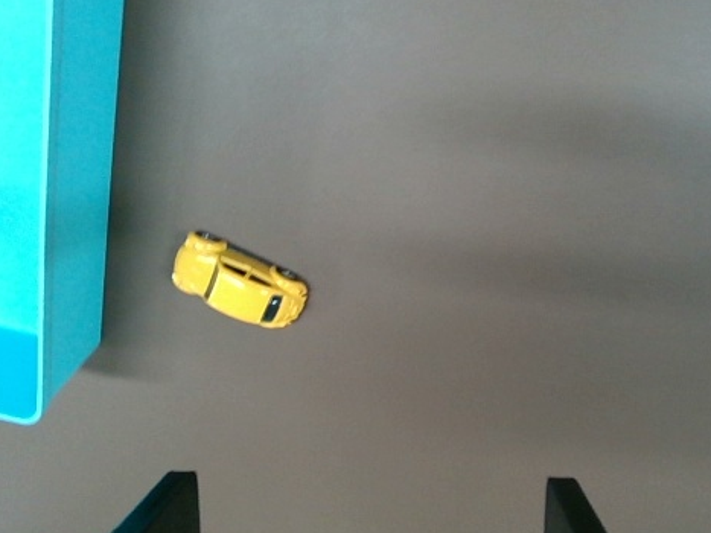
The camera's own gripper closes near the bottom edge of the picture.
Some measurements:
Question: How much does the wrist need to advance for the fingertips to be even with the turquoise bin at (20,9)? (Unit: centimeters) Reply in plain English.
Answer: Measured along the approach axis, the fingertips are short of the turquoise bin at (20,9) by 27.2 centimeters.

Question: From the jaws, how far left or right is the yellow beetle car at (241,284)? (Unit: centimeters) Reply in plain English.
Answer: The arm's lateral step to align the jaws with the yellow beetle car at (241,284) is 12.0 centimeters left.

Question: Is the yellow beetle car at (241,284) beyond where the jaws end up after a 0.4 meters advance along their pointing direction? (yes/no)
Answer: no

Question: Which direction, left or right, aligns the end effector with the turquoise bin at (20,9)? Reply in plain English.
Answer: To reach the turquoise bin at (20,9), the hand has to go left.

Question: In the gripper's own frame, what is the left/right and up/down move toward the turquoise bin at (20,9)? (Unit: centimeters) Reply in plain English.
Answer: The alignment correction needed for the turquoise bin at (20,9) in the gripper's own frame is 26.7 centimeters left and 23.6 centimeters up.

